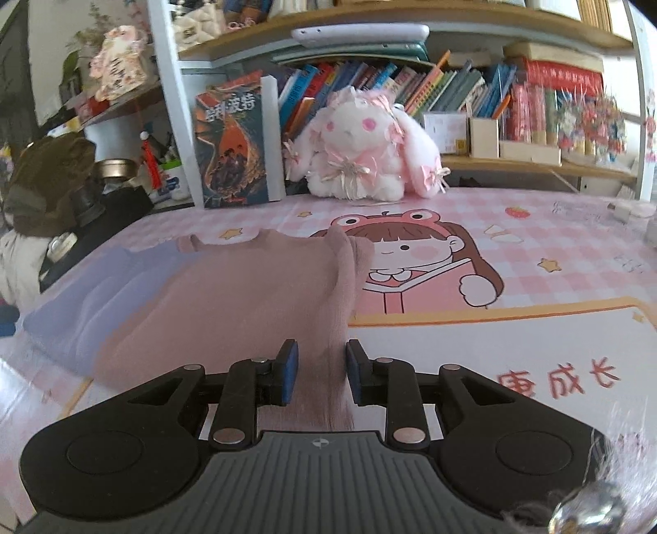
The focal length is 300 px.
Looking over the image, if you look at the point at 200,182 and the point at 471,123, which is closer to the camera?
the point at 471,123

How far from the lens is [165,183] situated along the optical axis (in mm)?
655

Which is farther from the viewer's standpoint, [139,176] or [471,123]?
[139,176]

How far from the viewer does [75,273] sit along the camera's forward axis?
1.418ft

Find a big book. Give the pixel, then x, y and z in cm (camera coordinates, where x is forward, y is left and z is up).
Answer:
[234, 152], at (49.2, 14.5, 21.1)

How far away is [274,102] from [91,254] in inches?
18.17

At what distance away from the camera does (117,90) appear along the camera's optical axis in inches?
18.85

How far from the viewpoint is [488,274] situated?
24.9 centimetres

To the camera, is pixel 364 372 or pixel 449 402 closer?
pixel 449 402

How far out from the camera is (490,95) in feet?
1.404

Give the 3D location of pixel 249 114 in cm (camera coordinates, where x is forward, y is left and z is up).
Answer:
(45.3, 11.3, 26.5)

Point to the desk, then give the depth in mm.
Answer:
(534,255), 259 mm

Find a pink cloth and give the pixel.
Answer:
[246,296]

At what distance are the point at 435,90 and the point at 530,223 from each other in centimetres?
31.0

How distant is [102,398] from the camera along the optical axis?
0.188m

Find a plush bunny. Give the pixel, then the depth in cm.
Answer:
(361,156), 41.1 cm

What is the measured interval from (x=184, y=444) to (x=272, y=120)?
511mm

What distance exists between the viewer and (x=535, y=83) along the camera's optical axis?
1.237 feet

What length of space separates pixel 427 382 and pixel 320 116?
439 millimetres

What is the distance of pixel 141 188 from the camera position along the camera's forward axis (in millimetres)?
657

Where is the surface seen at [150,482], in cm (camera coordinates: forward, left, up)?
(3.8, 2.9, -3.6)
